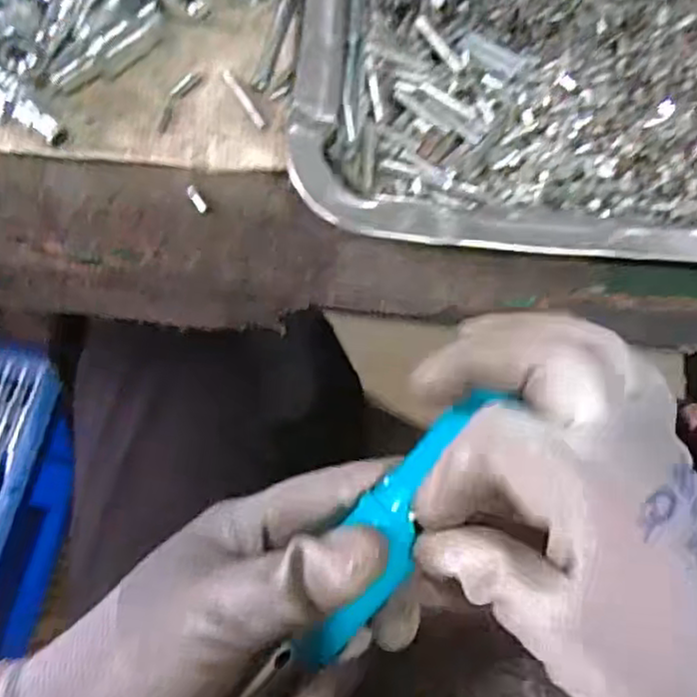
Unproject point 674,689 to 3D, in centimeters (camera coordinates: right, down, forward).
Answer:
(8.9, 9.4, 18.9)

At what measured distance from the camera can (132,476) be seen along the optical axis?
1.169 ft

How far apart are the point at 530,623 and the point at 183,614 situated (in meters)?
0.110

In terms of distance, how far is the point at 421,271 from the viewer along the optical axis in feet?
0.900

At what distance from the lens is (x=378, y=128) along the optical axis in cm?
27.5

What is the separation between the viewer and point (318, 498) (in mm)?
258

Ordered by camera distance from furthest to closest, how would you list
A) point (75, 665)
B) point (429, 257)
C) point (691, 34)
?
point (691, 34), point (429, 257), point (75, 665)

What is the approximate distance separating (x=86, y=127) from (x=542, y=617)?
0.251 meters

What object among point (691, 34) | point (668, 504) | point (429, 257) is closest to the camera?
point (668, 504)

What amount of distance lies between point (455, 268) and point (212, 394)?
5.73 inches

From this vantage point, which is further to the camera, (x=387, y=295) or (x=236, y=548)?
(x=387, y=295)

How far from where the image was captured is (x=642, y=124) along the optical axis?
288 millimetres

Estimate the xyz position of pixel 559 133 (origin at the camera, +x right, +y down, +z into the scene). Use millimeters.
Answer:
(87, -88, 282)

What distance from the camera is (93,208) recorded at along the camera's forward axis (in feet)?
0.906

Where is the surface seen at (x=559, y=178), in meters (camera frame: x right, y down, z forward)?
(0.085, -0.068, 0.276)

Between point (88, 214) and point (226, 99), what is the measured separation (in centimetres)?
7.5

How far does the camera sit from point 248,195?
28.0 centimetres

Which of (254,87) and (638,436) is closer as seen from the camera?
(638,436)

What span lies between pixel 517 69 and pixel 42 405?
13.05 inches

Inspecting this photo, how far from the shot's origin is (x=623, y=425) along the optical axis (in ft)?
0.675

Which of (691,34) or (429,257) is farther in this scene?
(691,34)

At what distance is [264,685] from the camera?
24.6cm

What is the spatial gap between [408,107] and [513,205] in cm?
5.8
